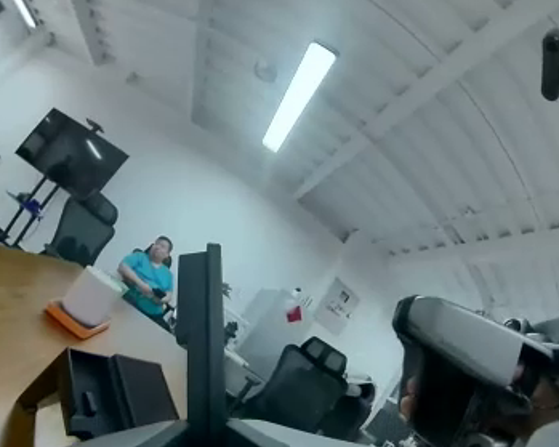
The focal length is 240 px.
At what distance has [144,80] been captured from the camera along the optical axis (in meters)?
2.865

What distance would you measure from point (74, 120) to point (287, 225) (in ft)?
10.274

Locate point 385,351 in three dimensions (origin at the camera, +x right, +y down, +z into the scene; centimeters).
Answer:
(168.3, 180.5, 329.7)

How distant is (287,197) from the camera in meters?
3.361

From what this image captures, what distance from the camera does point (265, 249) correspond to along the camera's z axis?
3047 millimetres

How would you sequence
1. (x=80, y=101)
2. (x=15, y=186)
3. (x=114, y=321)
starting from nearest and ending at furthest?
(x=114, y=321) → (x=15, y=186) → (x=80, y=101)

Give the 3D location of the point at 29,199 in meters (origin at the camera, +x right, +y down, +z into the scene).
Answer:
(-2.869, -0.504, 1.969)

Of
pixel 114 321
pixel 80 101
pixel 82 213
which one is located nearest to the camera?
pixel 114 321

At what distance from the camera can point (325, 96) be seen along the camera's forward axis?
7.038ft

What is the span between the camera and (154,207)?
105.21 inches

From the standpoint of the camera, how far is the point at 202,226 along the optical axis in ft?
9.283

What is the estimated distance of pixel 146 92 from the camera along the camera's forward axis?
3.039 m

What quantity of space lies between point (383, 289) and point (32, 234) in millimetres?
4734

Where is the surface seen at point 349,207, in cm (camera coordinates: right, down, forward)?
(87.4, -21.1, 314.0)

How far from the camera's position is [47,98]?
7.834 feet

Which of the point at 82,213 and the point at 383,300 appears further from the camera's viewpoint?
the point at 383,300

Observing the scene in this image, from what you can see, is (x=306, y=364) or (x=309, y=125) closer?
(x=306, y=364)

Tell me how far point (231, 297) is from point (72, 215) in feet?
6.333

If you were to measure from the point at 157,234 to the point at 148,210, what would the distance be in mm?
325

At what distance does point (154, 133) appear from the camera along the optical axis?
2.940m

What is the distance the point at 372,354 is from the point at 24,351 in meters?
3.881

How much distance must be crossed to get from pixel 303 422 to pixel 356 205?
7.902 ft

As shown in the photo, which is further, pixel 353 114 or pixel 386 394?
pixel 386 394
